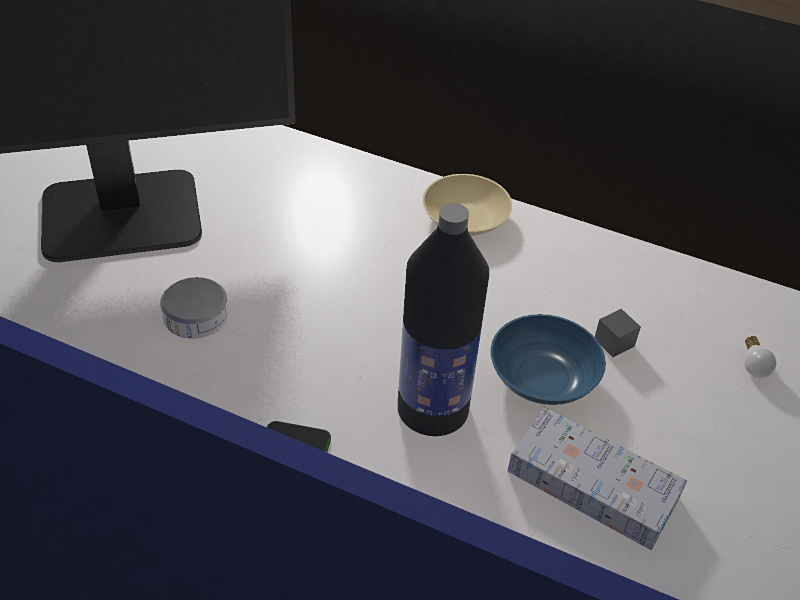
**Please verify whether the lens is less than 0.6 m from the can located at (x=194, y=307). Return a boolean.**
false

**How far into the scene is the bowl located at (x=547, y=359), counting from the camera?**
I'd say 1.25 m.

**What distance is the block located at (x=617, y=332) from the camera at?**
1.24 m.

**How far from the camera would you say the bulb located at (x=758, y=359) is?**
It's about 1.23 m away.

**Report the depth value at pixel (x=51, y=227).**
That's 1.38 m.

